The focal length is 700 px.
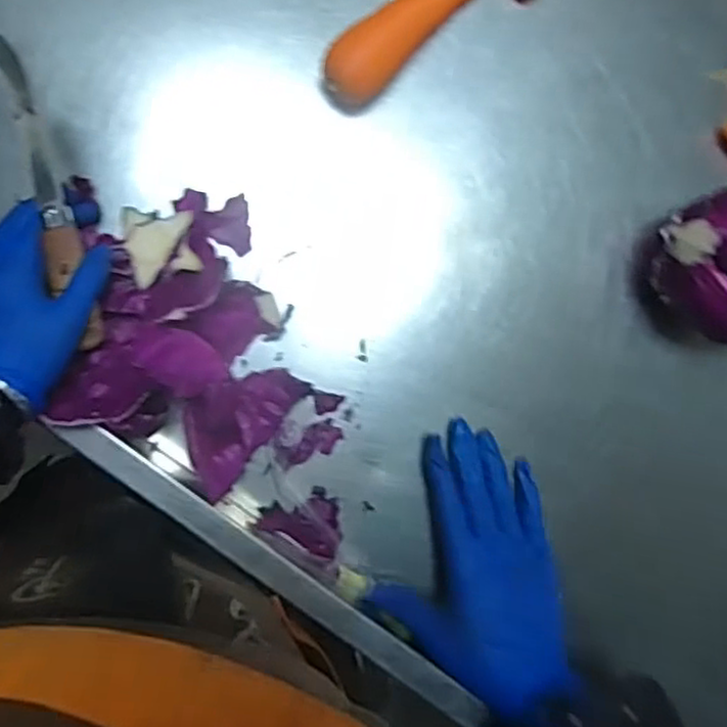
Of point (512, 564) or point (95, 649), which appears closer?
point (95, 649)

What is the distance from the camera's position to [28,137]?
41.2 cm

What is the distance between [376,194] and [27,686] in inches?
15.26

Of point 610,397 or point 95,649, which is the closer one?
point 95,649

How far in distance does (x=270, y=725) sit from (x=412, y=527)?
0.933ft

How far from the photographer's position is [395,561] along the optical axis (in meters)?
0.532

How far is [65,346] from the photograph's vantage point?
0.432 meters

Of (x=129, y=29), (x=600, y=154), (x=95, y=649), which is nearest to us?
(x=95, y=649)

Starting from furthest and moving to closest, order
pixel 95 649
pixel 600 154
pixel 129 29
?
pixel 600 154 > pixel 129 29 > pixel 95 649

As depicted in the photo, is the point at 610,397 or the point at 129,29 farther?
the point at 610,397

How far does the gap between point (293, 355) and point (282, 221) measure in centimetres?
10.1

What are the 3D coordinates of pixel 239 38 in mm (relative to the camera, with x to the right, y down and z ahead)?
(-98, -257, 503)

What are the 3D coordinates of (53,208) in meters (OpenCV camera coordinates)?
(-0.200, -0.102, 0.426)

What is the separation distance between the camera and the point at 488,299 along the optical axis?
0.533 meters

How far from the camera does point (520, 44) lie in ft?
1.732

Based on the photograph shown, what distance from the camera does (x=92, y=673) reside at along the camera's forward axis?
0.250 meters

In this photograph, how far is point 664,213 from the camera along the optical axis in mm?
541

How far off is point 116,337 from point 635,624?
0.442 metres

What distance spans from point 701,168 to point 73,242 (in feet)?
1.566

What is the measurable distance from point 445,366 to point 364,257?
0.102 meters

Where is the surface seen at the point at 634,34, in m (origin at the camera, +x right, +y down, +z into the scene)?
(0.223, -0.273, 0.540)

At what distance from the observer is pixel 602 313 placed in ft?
1.784

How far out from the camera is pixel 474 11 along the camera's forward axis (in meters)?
0.523
